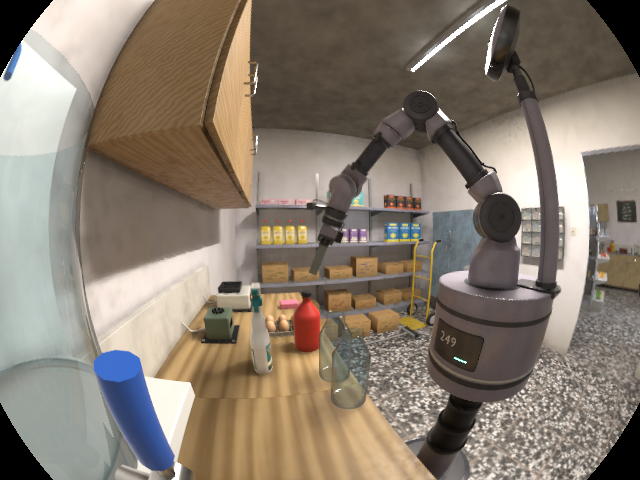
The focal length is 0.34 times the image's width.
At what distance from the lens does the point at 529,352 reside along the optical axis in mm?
260

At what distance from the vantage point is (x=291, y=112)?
2435 mm

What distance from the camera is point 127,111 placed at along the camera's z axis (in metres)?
0.24

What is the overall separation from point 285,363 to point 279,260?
245.3 cm

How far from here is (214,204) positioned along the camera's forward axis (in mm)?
1293

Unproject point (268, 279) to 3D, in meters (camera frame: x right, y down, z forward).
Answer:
(-0.640, 0.491, 2.607)

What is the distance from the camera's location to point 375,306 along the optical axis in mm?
3021

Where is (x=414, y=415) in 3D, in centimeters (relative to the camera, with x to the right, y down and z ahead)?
(65.9, 122.3, 105.4)

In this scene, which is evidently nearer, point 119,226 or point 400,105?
point 119,226

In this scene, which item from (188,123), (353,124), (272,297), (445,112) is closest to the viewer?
(188,123)

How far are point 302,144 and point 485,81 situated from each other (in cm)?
258.6

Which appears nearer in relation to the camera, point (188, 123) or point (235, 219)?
point (188, 123)

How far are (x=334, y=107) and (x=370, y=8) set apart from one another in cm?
151.0

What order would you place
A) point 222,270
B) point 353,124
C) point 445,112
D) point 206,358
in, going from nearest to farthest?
point 206,358, point 222,270, point 445,112, point 353,124

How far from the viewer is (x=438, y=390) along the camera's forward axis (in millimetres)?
1261

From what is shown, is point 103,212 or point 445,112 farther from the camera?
point 445,112

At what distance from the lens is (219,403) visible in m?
0.38

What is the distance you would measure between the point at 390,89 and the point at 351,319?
104.92 inches

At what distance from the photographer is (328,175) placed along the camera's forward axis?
3135mm

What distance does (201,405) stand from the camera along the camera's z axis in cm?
35.8

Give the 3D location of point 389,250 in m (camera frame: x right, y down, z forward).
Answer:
(1.154, 0.174, 3.464)

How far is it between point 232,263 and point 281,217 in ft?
3.09

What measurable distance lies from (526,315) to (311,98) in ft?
8.57
